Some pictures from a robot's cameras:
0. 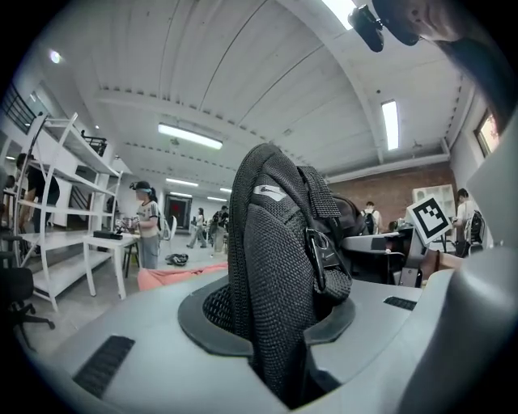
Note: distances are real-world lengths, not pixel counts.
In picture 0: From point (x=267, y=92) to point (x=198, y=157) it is 2.75 meters.
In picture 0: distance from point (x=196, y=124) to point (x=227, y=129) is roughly 0.67 meters
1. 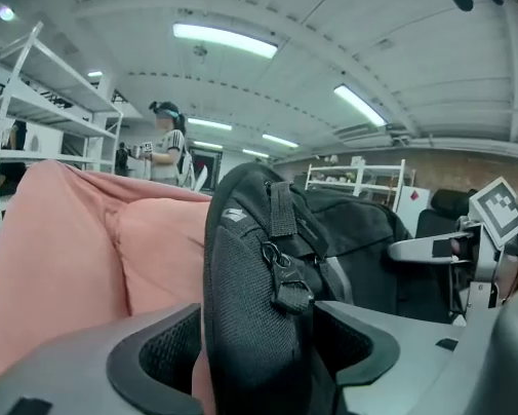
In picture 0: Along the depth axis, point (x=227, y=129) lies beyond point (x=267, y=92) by 0.63 meters.
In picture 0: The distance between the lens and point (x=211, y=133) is 2.29 meters.
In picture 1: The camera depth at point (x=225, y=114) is 4.24 meters.
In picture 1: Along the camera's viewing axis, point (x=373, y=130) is 2.88 meters out.
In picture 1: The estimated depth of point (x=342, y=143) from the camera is 4.14 meters.
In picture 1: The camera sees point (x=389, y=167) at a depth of 2.60 meters.
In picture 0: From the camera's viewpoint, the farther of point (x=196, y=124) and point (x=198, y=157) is point (x=198, y=157).
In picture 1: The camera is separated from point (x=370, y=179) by 3.47 meters.
